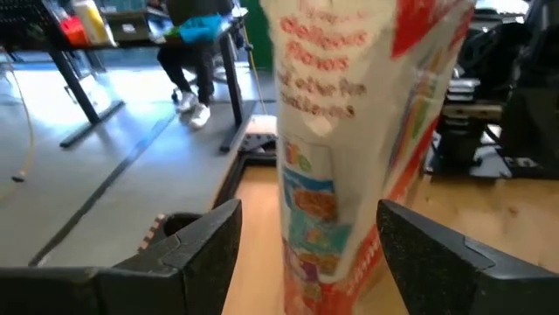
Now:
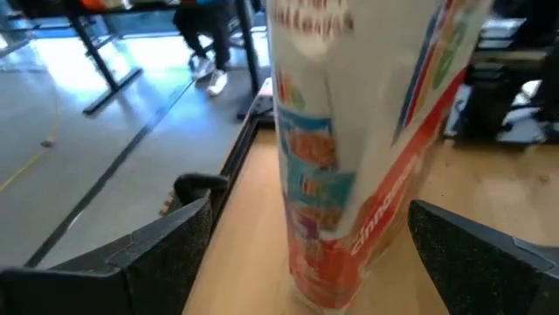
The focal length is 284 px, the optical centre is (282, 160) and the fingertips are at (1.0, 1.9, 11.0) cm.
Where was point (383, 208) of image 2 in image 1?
[374, 249]
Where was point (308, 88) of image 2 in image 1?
[314, 157]
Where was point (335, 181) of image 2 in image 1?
[335, 231]
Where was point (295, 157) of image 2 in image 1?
[299, 210]
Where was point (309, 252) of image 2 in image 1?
[307, 294]
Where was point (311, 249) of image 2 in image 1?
[309, 291]
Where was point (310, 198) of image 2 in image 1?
[311, 245]
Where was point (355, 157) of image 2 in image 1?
[352, 211]
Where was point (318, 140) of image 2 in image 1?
[321, 197]
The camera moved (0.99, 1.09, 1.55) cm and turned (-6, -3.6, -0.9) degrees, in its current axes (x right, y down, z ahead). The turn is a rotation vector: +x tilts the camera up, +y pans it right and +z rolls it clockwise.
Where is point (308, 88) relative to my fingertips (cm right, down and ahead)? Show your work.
In image 1: (314, 157)
Lens distortion: small
Without the rotation = (314, 157) rotated by (6, 3.6, 0.9) degrees = (333, 128)
Disparity in y = 128 - 88 = 40 px
Pixels from centre = 128 - 160 = -32 px
Depth = (focal length * move down - pixels from centre * move ahead) / disparity = (284 * 1.09 - (-32) * 1.55) / 40 = (309.56 - (-49.6)) / 40 = 359.16 / 40 = 9.0 cm
Right of the camera = (x - centre x) * depth / focal length = (308 - 282) * 9.0 / 284 = 0.8 cm
Down from the camera = (y - centre y) * depth / focal length = (88 - 160) * 9.0 / 284 = -2.3 cm
From the fingertips = (right, down, depth) - fingertips = (0.8, -2.3, 9.0) - (1.0, 1.9, 11.0) = (-0.2, -4.2, -2.0) cm
Between the fingers? no
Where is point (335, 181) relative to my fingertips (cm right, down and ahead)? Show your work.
In image 1: (335, 231)
Lens distortion: small
Without the rotation = (335, 231) rotated by (6, 3.6, 0.9) degrees = (352, 202)
Disparity in y = 202 - 181 = 21 px
Pixels from centre = 202 - 160 = 42 px
Depth = (focal length * move down - pixels from centre * move ahead) / disparity = (284 * 1.09 - 42 * 1.55) / 21 = (309.56 - 65.1) / 21 = 244.46 / 21 = 11.6 cm
Right of the camera = (x - centre x) * depth / focal length = (335 - 282) * 11.6 / 284 = 2.2 cm
Down from the camera = (y - centre y) * depth / focal length = (181 - 160) * 11.6 / 284 = 0.9 cm
From the fingertips = (right, down, depth) - fingertips = (2.2, 0.9, 11.6) - (1.0, 1.9, 11.0) = (1.2, -1.0, 0.6) cm
Between the fingers? maybe
